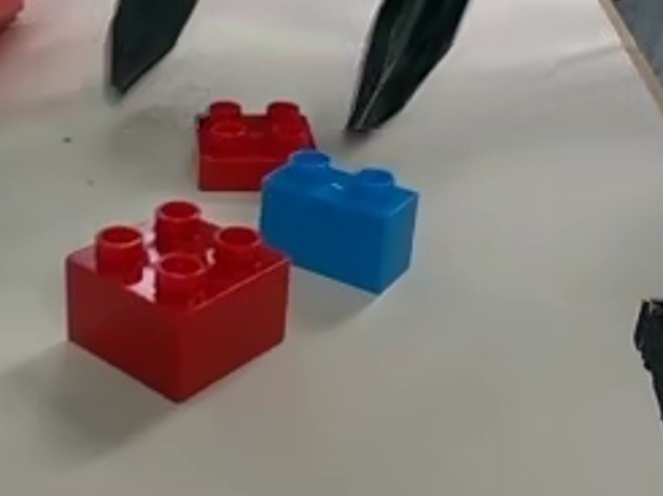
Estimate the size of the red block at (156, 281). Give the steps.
Actual span ≈ 4.1 cm
Edges: (94, 245), (268, 347)
Span in pixels = sqrt((268 - 94)^2 + (347 - 245)^2) = 202 px
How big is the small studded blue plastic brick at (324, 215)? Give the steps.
Actual span ≈ 3.6 cm
Edges: (263, 199), (411, 240)
Span in pixels = sqrt((411 - 263)^2 + (240 - 199)^2) = 154 px
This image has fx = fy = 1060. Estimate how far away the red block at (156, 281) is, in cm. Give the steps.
Distance from the camera = focal length * actual span / span in pixels = 1060 * 4.1 / 202 = 21.5 cm
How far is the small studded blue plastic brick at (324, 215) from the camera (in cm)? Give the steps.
Distance from the camera = focal length * actual span / span in pixels = 1060 * 3.6 / 154 = 24.8 cm
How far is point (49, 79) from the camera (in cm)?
35.8
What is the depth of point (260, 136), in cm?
29.3
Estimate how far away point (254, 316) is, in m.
0.212
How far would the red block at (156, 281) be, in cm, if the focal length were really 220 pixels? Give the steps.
Distance from the camera = focal length * actual span / span in pixels = 220 * 4.1 / 202 = 4.5 cm
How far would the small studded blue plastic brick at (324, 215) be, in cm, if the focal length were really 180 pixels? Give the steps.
Distance from the camera = focal length * actual span / span in pixels = 180 * 3.6 / 154 = 4.2 cm
